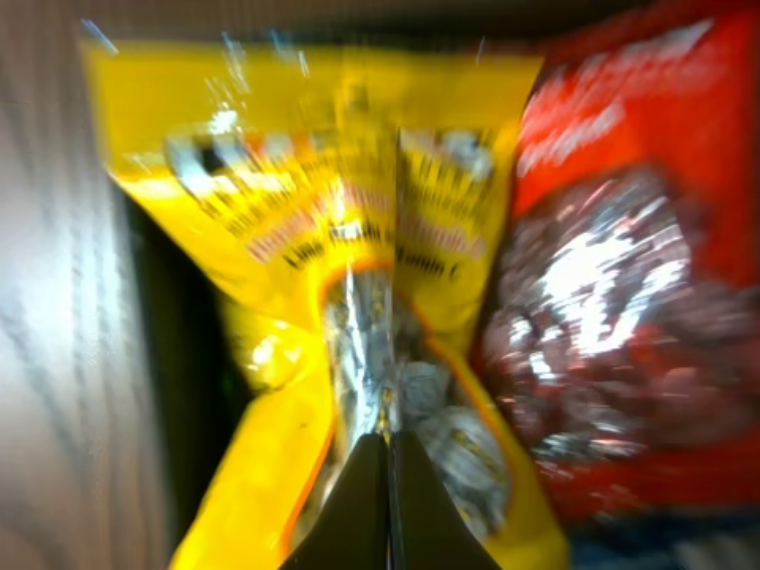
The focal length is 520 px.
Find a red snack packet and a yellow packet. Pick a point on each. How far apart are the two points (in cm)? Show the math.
Red snack packet: pixel (681, 404), depth ≈ 13.3 cm
Yellow packet: pixel (287, 216), depth ≈ 13.7 cm
Difference in the image plane ≈ 11.4 cm
Depth difference = 13.7 − 13.3 = 0.4 cm
Straight-line distance = √(difference in the image plane² + depth difference²) = √(11.4² + 0.4²) = 11.4 cm
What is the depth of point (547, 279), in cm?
14.7
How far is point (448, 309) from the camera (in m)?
0.152
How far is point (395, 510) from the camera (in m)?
0.066
